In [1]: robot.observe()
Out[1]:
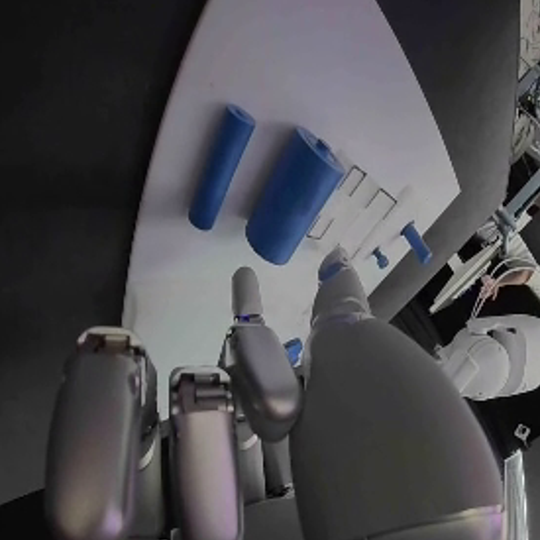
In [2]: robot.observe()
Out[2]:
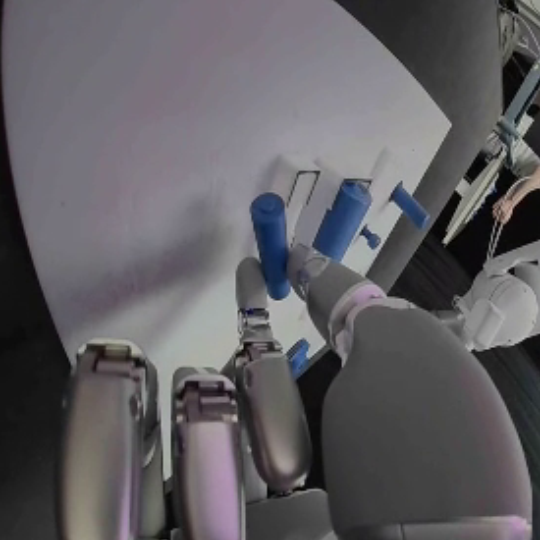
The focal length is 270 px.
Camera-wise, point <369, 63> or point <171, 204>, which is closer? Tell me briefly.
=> Point <171, 204>, it seems.
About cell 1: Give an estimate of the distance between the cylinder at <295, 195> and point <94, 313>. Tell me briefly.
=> Somewhere around 0.132 m.
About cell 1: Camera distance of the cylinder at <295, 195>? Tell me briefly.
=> Around 0.132 m.
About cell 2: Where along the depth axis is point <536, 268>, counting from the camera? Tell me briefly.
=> Depth: 0.269 m.
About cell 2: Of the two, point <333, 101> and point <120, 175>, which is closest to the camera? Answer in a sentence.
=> Point <120, 175> is nearer.
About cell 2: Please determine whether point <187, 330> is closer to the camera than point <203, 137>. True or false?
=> False.
